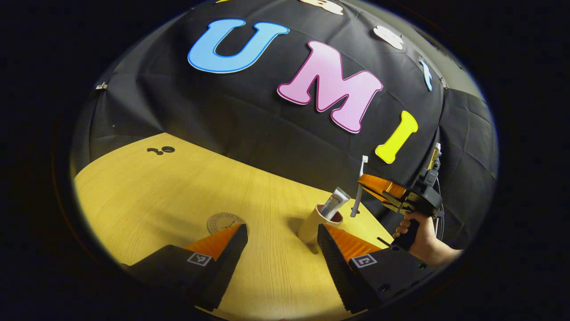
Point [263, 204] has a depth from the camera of 39.3 centimetres.
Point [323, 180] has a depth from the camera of 63.1 centimetres.
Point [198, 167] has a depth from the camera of 40.4 centimetres.
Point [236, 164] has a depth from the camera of 54.6 centimetres.
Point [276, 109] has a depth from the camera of 46.6 centimetres.
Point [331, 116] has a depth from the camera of 48.1 centimetres.
